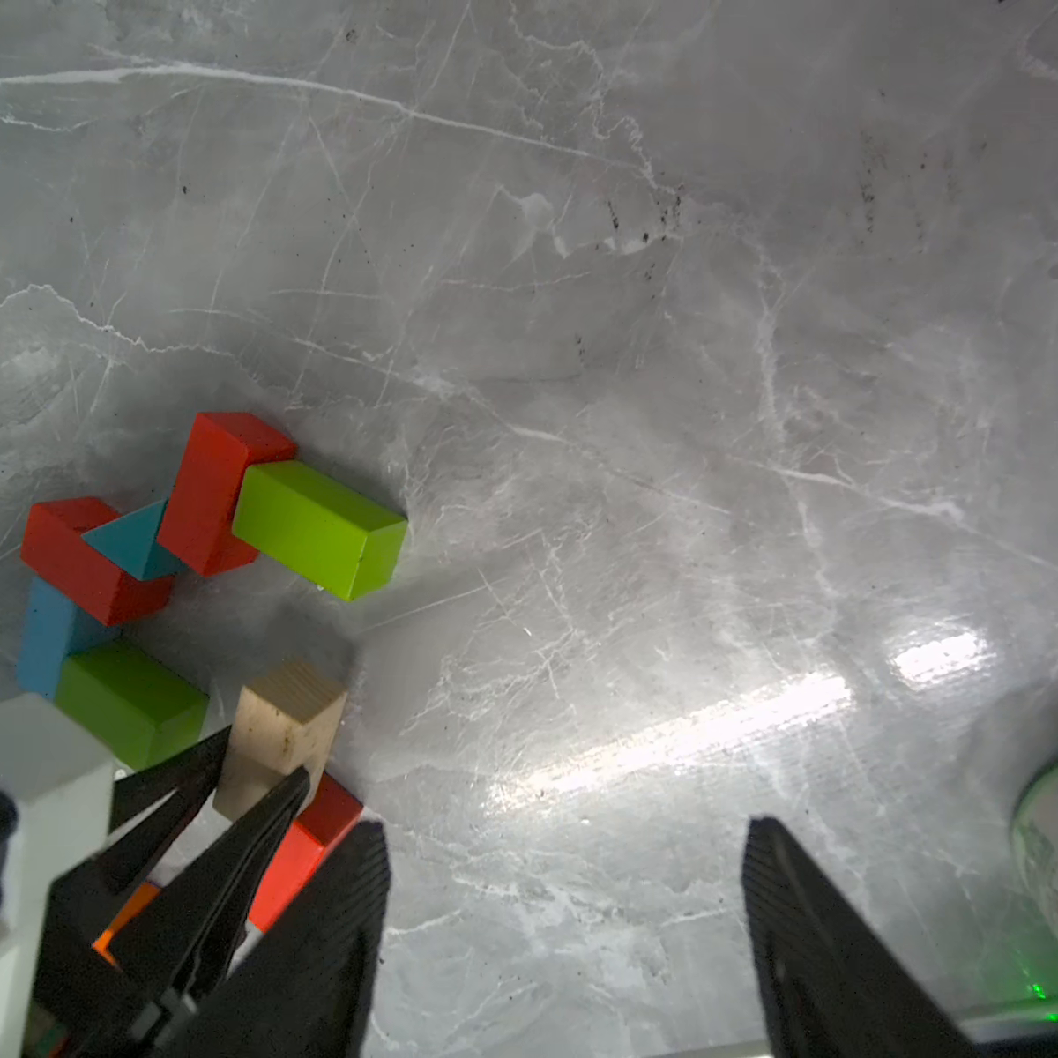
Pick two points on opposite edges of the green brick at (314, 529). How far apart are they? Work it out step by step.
Real size ≈ 3.7 cm
Edges: (294, 569), (339, 484)
Size in pixels = √((339 − 294)² + (569 − 484)²) = 96 px
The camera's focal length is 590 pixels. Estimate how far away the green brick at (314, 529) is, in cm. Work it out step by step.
Distance = focal length × real size ÷ size in pixels = 590 × 3.7 ÷ 96 = 22.7 cm
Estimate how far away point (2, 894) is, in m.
0.119
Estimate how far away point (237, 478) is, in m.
0.243
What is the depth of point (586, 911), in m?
0.255
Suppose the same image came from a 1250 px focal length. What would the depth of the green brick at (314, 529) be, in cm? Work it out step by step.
Distance = focal length × real size ÷ size in pixels = 1250 × 3.7 ÷ 96 = 48.2 cm
